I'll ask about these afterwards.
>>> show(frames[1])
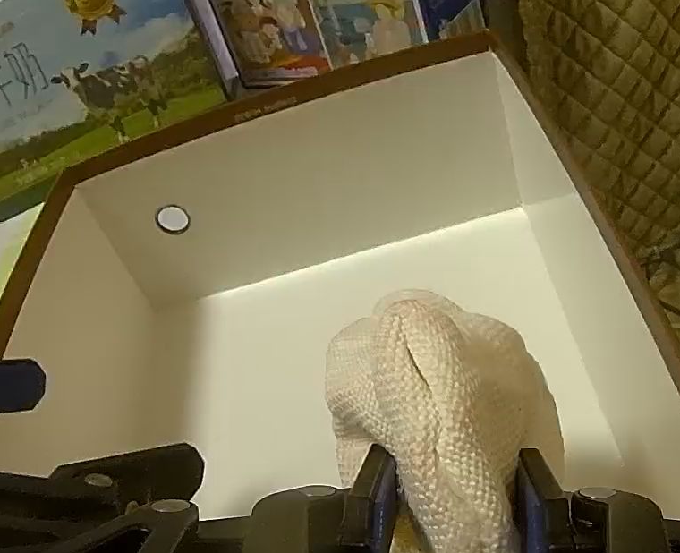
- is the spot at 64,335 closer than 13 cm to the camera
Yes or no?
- No
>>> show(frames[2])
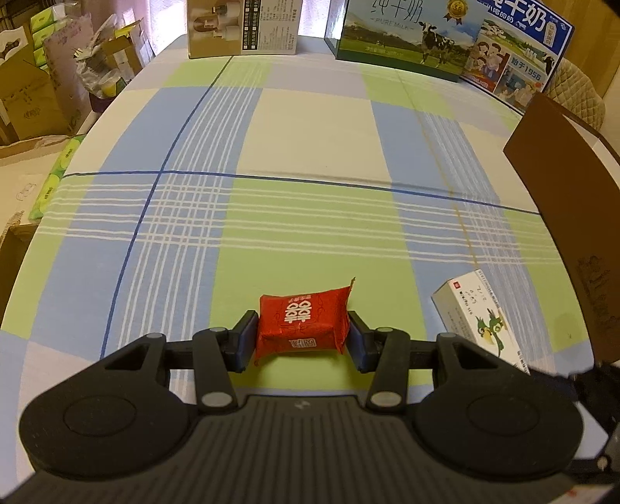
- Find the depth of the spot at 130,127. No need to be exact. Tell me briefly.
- Close to 27 cm.
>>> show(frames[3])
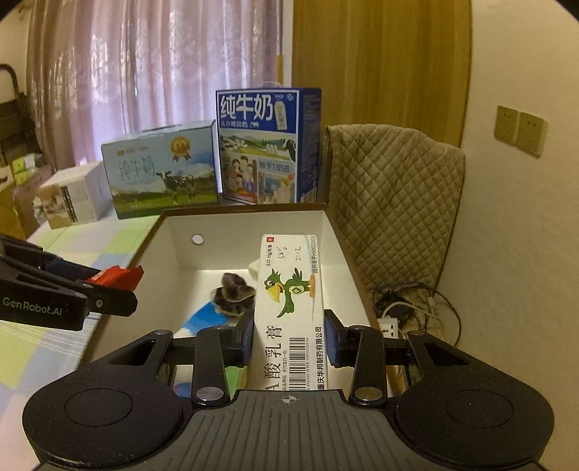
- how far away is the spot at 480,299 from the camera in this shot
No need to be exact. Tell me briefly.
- Around 60 cm.
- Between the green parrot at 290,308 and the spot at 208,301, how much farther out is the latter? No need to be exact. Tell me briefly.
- About 23 cm further away.
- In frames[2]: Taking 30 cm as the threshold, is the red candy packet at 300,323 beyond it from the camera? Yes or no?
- No
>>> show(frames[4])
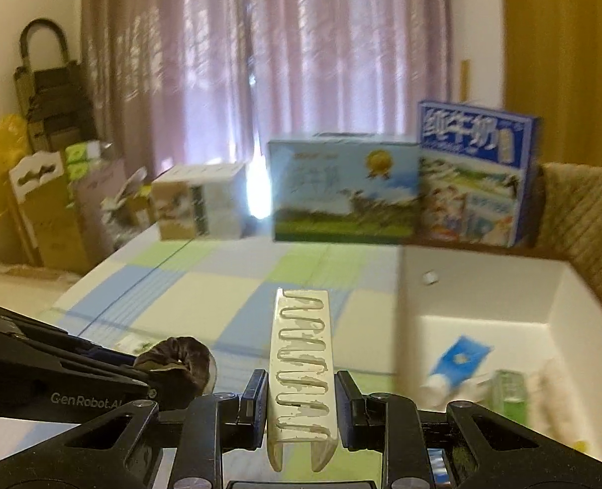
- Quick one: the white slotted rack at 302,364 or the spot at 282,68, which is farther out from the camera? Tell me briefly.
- Probably the spot at 282,68.
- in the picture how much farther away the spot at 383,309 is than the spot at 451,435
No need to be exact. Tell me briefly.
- My estimate is 44 cm.
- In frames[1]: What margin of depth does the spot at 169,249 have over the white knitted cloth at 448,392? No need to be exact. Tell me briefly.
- Close to 28 cm.
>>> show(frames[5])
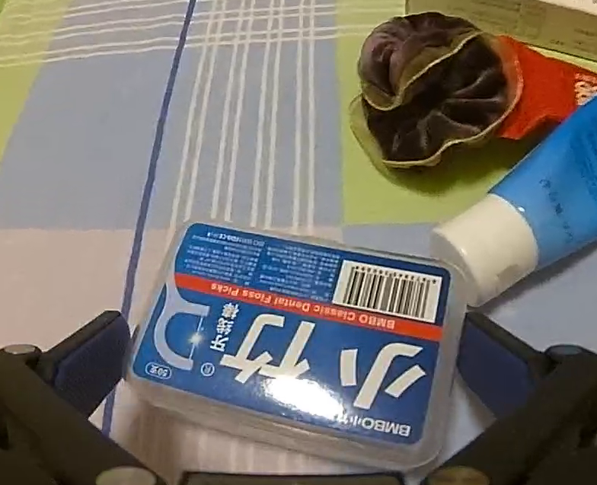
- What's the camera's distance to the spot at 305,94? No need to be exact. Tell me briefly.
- 22 cm from the camera.
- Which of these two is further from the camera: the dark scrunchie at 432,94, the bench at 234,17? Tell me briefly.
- The bench is deeper.
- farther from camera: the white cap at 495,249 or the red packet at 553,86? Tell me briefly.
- The red packet sits farther back.
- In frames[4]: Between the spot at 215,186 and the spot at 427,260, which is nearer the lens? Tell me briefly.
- The spot at 427,260 is nearer.
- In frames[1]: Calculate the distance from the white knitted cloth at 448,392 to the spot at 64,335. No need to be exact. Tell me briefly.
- Around 26 cm, point to point.
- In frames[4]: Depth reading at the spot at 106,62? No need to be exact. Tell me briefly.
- It's roughly 166 cm from the lens.
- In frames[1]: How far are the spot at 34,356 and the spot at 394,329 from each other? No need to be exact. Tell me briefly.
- Around 23 cm, point to point.
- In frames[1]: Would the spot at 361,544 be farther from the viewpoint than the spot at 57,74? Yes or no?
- No
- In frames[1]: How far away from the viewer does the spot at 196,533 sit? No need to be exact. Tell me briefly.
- Depth: 9 cm.
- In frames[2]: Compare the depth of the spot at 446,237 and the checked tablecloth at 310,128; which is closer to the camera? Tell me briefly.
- the spot at 446,237
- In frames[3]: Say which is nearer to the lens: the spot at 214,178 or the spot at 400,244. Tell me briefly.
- It's the spot at 214,178.
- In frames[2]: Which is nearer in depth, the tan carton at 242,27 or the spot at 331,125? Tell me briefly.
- the spot at 331,125
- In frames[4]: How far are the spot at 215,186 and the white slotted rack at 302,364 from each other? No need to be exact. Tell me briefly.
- Approximately 62 cm.
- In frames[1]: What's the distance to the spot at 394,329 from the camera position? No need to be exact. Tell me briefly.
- About 12 cm.
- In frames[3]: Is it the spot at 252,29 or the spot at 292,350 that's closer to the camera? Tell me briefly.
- The spot at 292,350 is closer to the camera.
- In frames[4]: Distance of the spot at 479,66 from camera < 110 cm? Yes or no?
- Yes
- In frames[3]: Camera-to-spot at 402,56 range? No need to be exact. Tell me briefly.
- It's 51 cm away.
